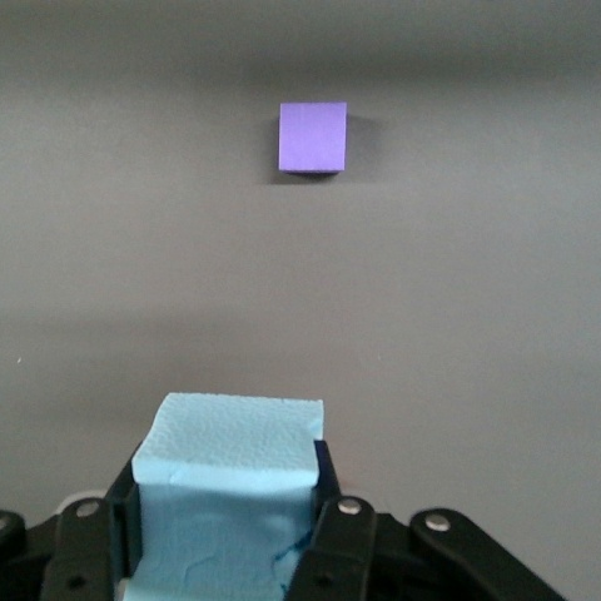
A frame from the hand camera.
(1) How far does the purple block at column 309, row 125 lie from the point of view of this shot? Measure in meters.
Solution: 0.441 m.
(2) Test: the purple block at column 309, row 125 width greater than 0.04 m?
Solution: Yes.
(3) What is the distance between the purple block at column 309, row 125 and the light blue block at column 227, row 475, measured point to point? Measure in meters.
Solution: 0.377 m.
